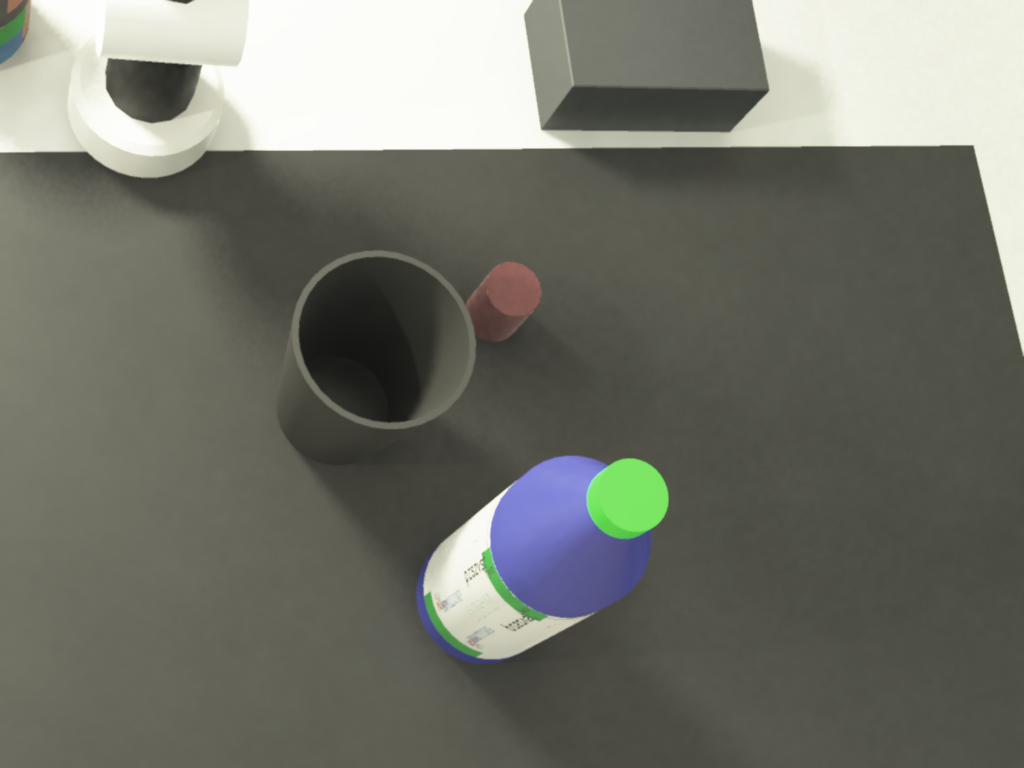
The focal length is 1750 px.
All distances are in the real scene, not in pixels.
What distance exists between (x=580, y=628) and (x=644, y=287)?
0.653 feet

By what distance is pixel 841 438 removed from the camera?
0.989m

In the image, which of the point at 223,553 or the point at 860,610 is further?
the point at 860,610

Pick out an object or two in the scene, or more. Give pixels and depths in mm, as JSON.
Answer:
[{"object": "bottle", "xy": [541, 557], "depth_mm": 736}, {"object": "cylinder", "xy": [503, 301], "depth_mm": 905}]

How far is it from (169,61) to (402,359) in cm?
18.6

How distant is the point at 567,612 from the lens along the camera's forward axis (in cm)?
75.7

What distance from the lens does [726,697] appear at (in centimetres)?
92.0

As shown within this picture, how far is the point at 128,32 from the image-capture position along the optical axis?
78.4 cm

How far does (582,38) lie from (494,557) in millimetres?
327

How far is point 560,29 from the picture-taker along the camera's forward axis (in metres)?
0.954

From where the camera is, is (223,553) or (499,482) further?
(499,482)

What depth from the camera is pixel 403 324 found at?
0.862 metres

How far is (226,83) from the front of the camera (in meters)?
0.940

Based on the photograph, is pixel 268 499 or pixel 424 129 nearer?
pixel 268 499

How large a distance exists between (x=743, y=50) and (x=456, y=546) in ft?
1.130

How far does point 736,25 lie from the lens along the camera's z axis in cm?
98.5

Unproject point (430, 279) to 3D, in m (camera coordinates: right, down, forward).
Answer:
(-0.038, -0.049, 0.821)

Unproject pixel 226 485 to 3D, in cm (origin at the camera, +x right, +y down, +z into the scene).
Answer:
(-14.3, 5.1, 87.3)
